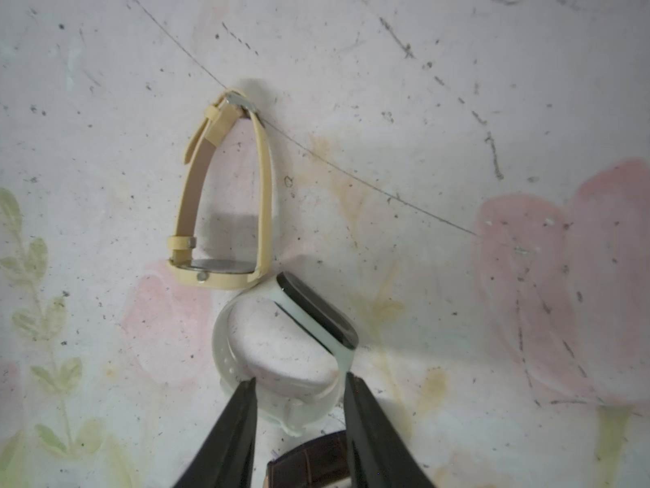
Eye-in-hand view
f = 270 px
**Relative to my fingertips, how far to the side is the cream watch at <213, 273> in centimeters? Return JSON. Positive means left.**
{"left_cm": 3.3}

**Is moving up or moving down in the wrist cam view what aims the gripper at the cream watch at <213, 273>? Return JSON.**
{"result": "up"}

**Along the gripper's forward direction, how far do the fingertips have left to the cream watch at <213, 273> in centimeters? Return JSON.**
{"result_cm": 2.5}

